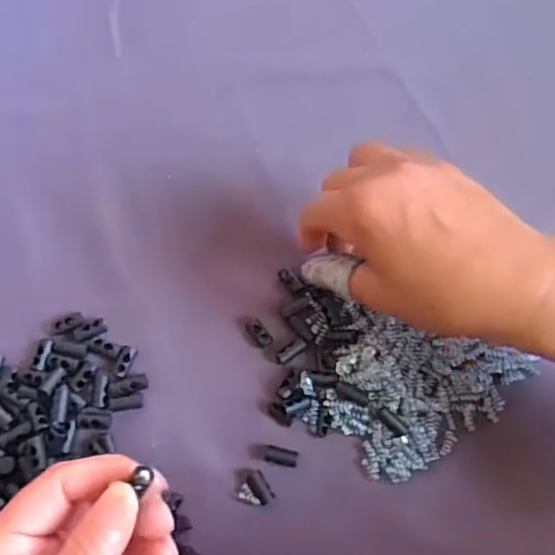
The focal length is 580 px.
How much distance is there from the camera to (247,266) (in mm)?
362

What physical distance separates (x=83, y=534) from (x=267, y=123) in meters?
0.282

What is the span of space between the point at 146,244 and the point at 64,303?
0.061 meters

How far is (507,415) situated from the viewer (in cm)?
33.9

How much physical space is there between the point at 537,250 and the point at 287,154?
19.2 cm

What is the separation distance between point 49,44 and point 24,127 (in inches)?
2.71

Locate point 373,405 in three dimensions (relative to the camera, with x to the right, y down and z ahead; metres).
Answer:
(0.055, 0.073, 0.331)

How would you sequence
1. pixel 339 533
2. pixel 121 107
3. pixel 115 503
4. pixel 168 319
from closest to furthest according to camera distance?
pixel 115 503 → pixel 339 533 → pixel 168 319 → pixel 121 107

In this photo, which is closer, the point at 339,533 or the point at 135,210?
the point at 339,533

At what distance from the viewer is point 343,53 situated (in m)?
0.416

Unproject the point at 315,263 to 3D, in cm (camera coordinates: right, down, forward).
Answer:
(2.1, -0.7, 32.0)

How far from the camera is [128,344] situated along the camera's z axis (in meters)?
0.342

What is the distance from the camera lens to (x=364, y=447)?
0.329 metres

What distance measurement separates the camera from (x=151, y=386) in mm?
336

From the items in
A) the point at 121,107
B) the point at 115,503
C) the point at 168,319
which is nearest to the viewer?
the point at 115,503

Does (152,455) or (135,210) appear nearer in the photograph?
(152,455)

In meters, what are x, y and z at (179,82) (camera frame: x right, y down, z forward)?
(-0.069, -0.137, 0.407)

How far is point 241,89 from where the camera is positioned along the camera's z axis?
1.339ft

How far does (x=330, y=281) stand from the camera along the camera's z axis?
0.308 metres

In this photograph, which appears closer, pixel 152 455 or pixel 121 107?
pixel 152 455

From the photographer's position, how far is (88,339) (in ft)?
1.115

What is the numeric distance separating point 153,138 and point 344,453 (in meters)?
0.239

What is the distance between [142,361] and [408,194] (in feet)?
0.596
